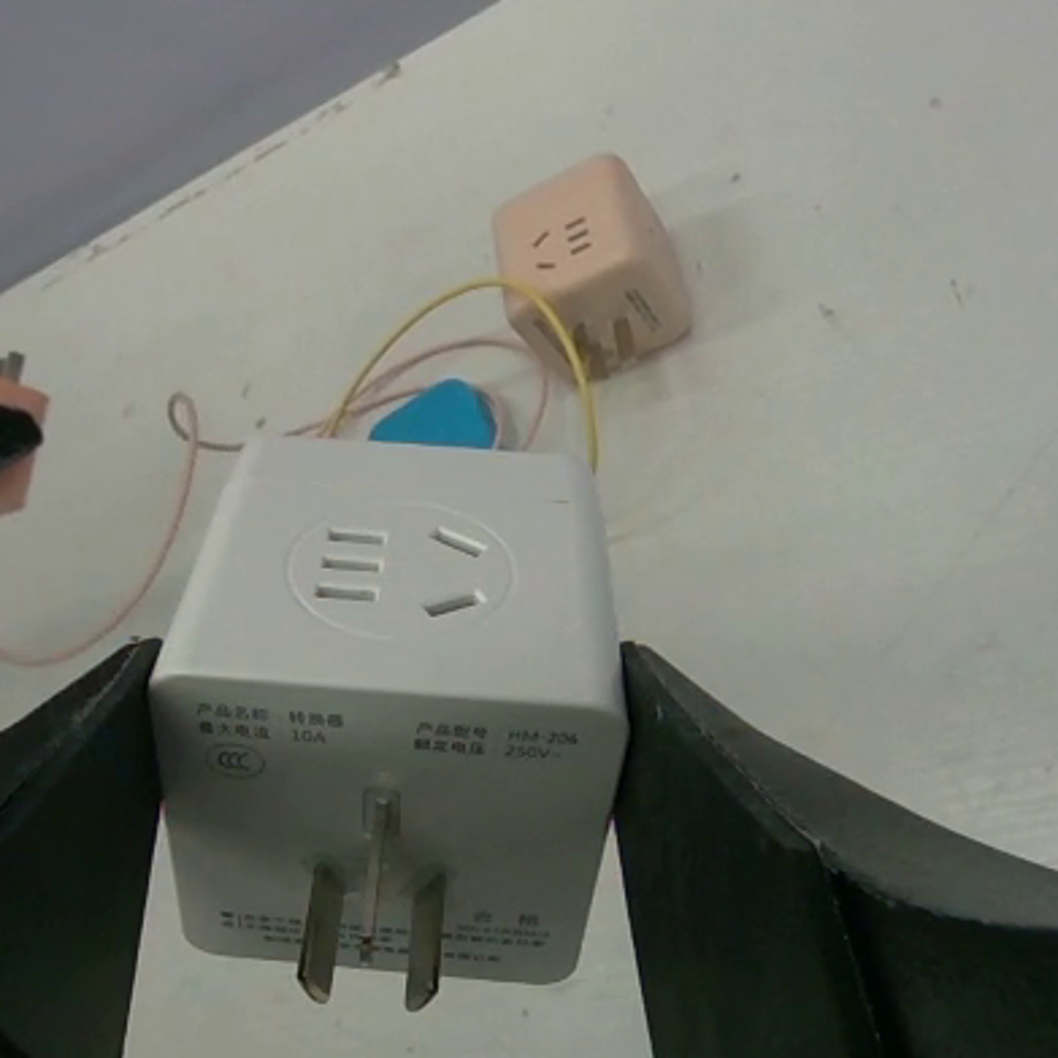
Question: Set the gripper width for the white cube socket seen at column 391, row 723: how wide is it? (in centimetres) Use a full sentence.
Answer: The width of the white cube socket seen at column 391, row 723 is 5.7 centimetres.

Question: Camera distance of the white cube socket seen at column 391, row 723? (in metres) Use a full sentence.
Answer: From where the picture was taken, the white cube socket seen at column 391, row 723 is about 0.128 metres away.

